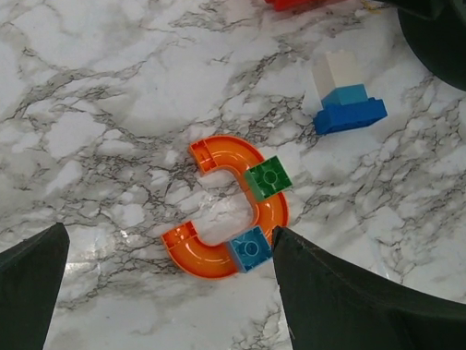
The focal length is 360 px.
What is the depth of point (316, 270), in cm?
10.2
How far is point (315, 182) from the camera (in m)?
0.378
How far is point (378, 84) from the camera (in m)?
0.411
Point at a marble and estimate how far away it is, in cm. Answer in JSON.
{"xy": [53, 89], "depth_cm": 35.7}
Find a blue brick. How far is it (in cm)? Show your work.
Pixel: (250, 249)
Edges: (242, 233), (257, 265)
Size in pixels = √((257 - 242)² + (265 - 233)²) = 35 px
Actual size ≈ 3.1 cm
Depth = focal length · actual size / size in pixels = 360 · 3.1 / 35 = 31.9 cm
